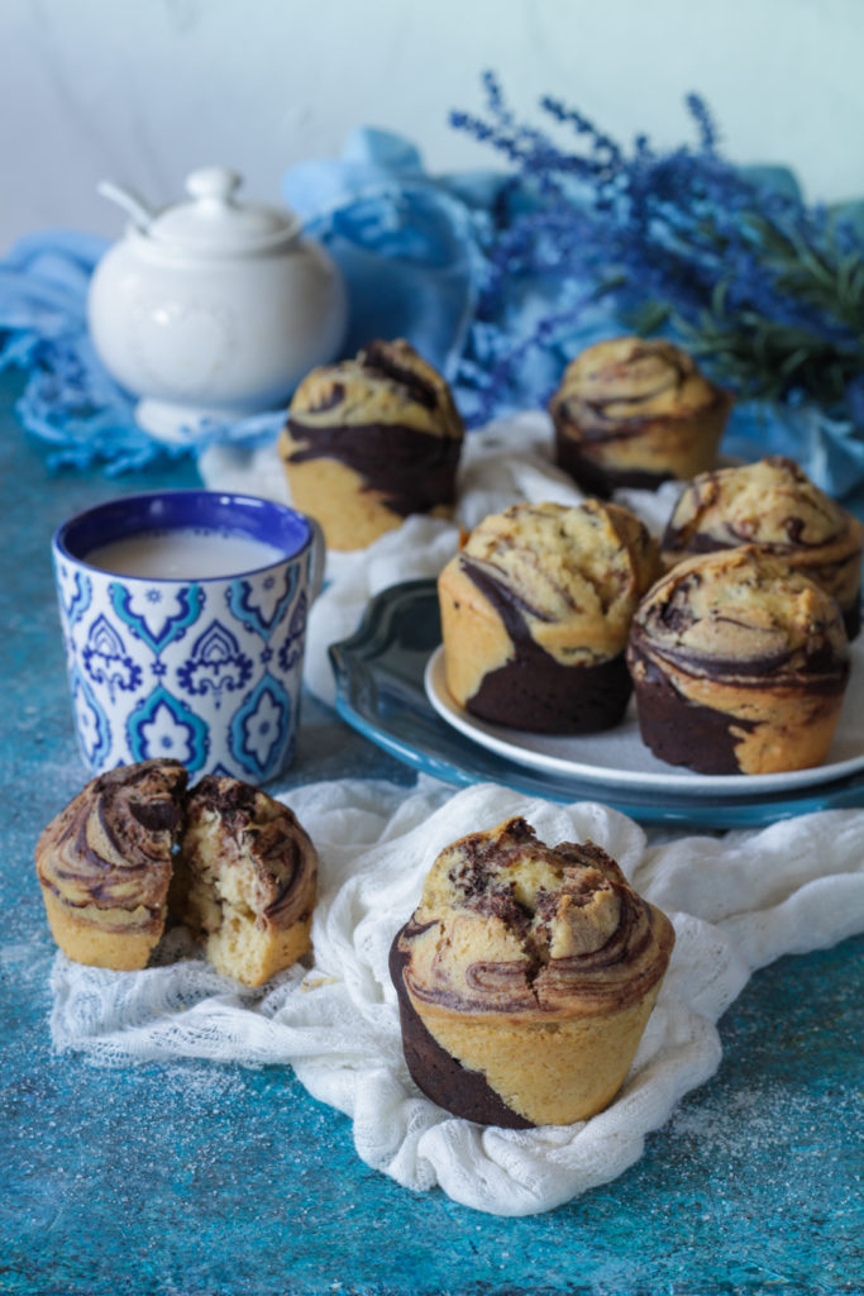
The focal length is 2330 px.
Edge to edge, the chocolate vanilla swirl muffin @ (525, 977) spans 7.1cm.
The width across the muffin half @ (244, 878) works out to 4.1cm.
The estimated width of the white ceramic sugar bowl is 11.5cm.
The z-distance from the camera to the white ceramic sugar bowl is 96.4cm.
A gripper closing on the blue patterned mug needs an opening of about 7.4cm.
